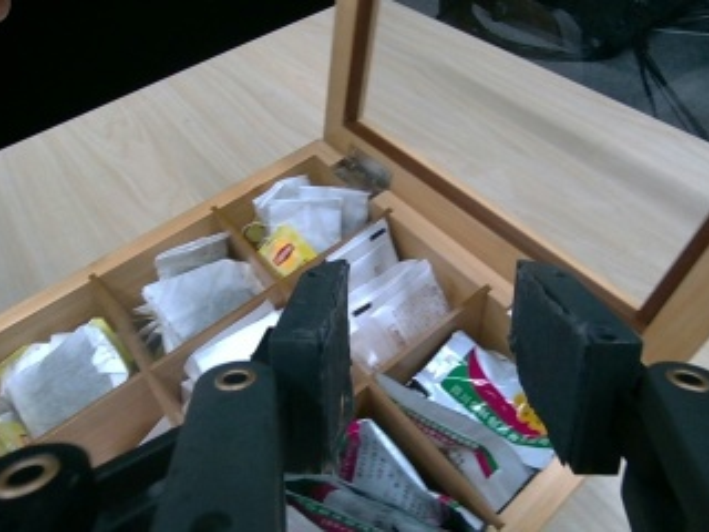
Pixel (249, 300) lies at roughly 23 centimeters from the camera.
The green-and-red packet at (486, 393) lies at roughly 20 centimeters from the camera.
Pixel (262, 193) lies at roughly 28 centimeters from the camera.
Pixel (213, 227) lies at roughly 28 centimeters from the camera.
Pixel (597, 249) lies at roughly 32 centimeters from the camera.
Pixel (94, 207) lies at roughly 40 centimeters from the camera.
